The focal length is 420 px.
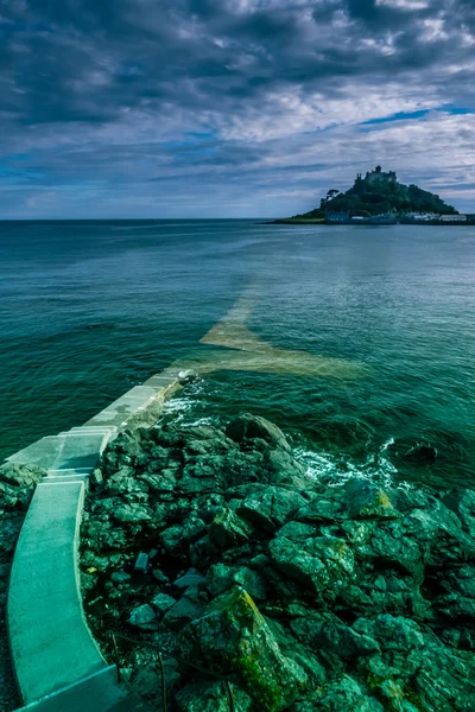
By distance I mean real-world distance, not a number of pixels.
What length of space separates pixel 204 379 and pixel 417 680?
85.5 ft

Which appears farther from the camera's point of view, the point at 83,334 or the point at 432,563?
the point at 83,334

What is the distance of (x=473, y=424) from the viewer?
26422 mm

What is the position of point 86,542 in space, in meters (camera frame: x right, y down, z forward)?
(-5.31, 6.55, 14.84)

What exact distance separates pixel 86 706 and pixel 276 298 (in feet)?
192

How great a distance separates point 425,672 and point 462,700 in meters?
0.76

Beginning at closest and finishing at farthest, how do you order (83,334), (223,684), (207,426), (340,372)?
(223,684), (207,426), (340,372), (83,334)

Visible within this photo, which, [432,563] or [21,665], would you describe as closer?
[21,665]

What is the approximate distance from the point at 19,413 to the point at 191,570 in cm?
1905

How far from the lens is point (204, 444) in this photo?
2059cm

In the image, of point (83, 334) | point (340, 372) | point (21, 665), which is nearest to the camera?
point (21, 665)

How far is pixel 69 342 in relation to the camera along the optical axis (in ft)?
140

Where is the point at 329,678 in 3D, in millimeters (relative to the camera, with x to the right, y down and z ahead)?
(2002, 7014, 9211)

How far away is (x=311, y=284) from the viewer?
76625mm

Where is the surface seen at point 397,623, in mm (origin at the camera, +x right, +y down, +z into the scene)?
(3955, 6631, 10484)

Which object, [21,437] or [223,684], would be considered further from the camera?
[21,437]

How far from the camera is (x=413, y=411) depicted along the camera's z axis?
28188mm

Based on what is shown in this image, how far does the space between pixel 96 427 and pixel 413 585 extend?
17.3m

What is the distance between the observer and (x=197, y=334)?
4591cm

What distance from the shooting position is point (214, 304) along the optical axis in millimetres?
60344

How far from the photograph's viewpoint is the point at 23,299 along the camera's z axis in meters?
62.4

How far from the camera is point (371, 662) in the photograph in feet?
30.5

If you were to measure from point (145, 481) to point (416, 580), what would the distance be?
10.7 meters
